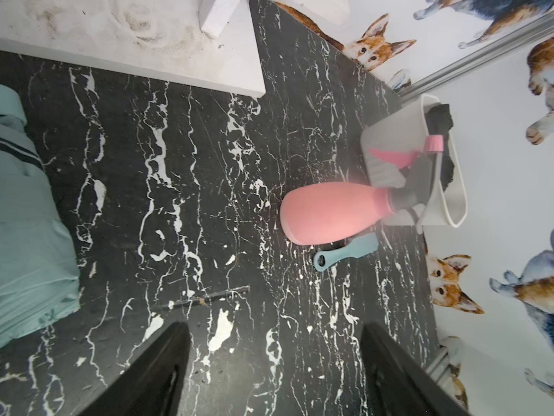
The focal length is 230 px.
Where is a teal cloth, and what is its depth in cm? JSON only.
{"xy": [6, 234], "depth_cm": 13.9}
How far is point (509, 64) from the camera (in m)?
0.586
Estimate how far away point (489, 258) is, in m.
0.601
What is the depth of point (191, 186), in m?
0.266
